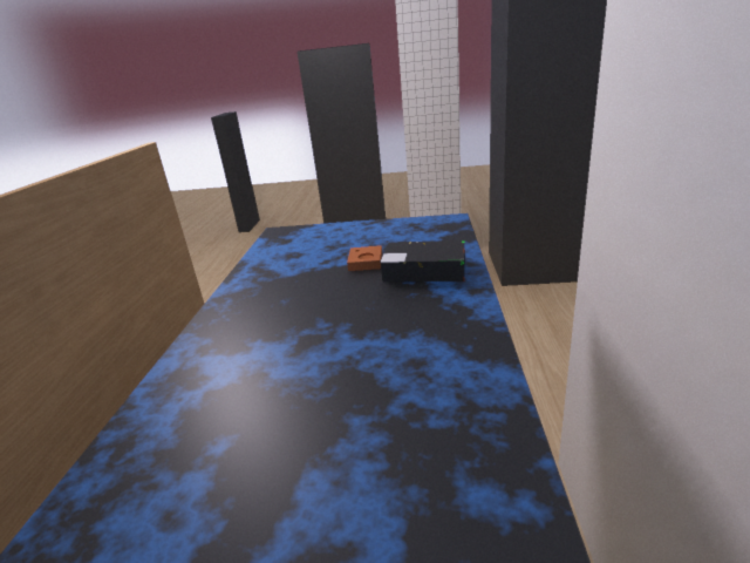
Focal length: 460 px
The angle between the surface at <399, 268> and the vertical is 2°.
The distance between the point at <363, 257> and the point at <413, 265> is 5 inches.
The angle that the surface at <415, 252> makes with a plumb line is 90°.
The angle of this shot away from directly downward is 64°.
